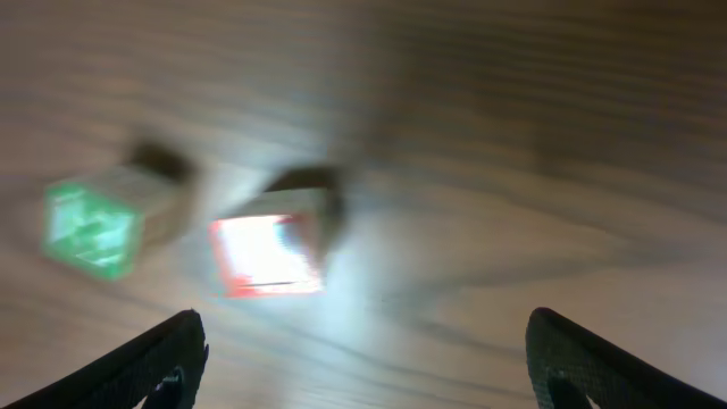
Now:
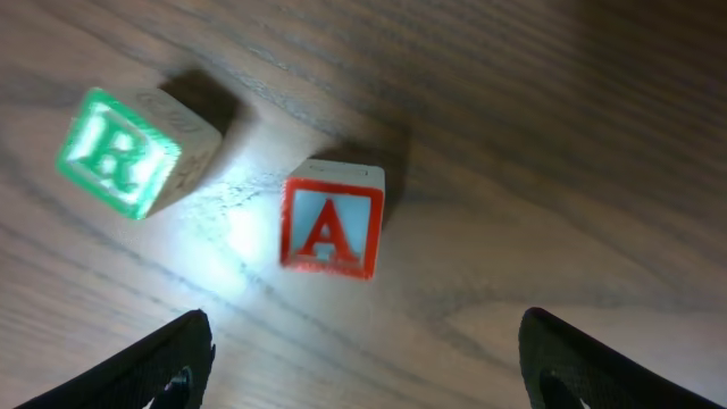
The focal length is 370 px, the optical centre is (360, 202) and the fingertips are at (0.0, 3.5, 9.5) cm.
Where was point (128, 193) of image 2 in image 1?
[102, 258]
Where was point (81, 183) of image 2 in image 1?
[66, 258]
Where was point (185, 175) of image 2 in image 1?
[152, 232]
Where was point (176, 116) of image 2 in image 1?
[134, 186]
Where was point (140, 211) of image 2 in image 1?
[113, 272]
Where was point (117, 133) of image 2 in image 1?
[84, 213]
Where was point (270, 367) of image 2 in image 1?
[260, 376]
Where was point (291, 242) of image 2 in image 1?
[230, 273]
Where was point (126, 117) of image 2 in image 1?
[86, 199]
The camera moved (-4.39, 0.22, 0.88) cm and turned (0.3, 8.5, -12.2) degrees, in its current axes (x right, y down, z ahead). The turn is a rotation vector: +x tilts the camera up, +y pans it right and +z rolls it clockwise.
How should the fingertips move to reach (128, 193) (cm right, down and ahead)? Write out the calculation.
Same point in image 1: (102, 258)
Lens distortion: small
Without the rotation = (102, 258) rotated by (-0.3, -8.5, 12.2) degrees = (3, 198)
Parallax in x = 3 - 128 = -125 px
Pixels from centre = 3 - 360 = -357 px
Depth = (focal length * move right - pixels from centre * move ahead) / parallax = (370 * (-4.39) - (-357) * 0.88) / (-125) = (-1624.3 - (-314.16)) / (-125) = -1310.14 / (-125) = 10.5 cm
Right of the camera = (x - centre x) * depth / focal length = (128 - 360) * 10.5 / 370 = -6.6 cm
Down from the camera = (y - centre y) * depth / focal length = (193 - 202) * 10.5 / 370 = -0.3 cm
From the fingertips = (right, down, depth) - fingertips = (-6.6, -0.3, 10.5) - (0.0, 3.5, 9.5) = (-6.6, -3.8, 1.0) cm
Is that point where the fingertips would close? no
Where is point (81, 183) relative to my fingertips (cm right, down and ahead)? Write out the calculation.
Same point in image 1: (66, 258)
Lens distortion: small
Without the rotation = (66, 258) rotated by (-0.3, -8.5, 12.2) degrees = (-43, 189)
Parallax in x = -43 - 81 = -124 px
Pixels from centre = -43 - 360 = -403 px
Depth = (focal length * move right - pixels from centre * move ahead) / parallax = (370 * (-4.39) - (-403) * 0.88) / (-124) = (-1624.3 - (-354.64)) / (-124) = -1269.66 / (-124) = 10.2 cm
Right of the camera = (x - centre x) * depth / focal length = (81 - 360) * 10.2 / 370 = -7.7 cm
Down from the camera = (y - centre y) * depth / focal length = (183 - 202) * 10.2 / 370 = -0.5 cm
From the fingertips = (right, down, depth) - fingertips = (-7.7, -0.5, 10.2) - (0.0, 3.5, 9.5) = (-7.7, -4.0, 0.7) cm
Is that point where the fingertips would close? no
